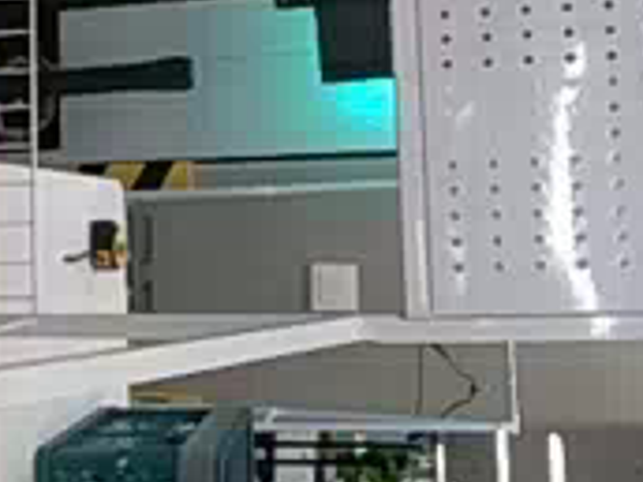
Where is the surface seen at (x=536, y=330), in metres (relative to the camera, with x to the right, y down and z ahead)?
(0.126, 0.052, 0.516)

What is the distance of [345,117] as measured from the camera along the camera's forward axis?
73.46 inches

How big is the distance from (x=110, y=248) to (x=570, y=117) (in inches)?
36.22

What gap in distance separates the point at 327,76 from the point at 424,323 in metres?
1.112

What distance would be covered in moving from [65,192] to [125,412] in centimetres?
37.0

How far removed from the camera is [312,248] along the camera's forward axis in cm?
218.1

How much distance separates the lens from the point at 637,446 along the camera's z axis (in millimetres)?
3126

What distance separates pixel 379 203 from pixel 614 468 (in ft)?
5.217

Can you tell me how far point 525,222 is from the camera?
51.9cm

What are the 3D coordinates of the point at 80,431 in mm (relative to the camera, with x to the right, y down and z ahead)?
(-349, 274, 1164)

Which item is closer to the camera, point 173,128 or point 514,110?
point 514,110

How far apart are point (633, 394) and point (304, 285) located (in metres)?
0.843

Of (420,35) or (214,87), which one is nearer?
(420,35)

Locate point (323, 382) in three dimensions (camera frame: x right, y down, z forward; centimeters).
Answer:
(-0.4, 36.5, 218.0)

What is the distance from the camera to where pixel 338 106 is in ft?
6.130

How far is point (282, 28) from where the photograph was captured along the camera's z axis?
1.881 metres

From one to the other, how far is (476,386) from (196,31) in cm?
112.9

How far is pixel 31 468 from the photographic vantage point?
1066 millimetres

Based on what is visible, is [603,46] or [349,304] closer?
[603,46]

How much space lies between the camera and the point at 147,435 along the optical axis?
1.159 metres

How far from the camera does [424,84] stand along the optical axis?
20.48 inches
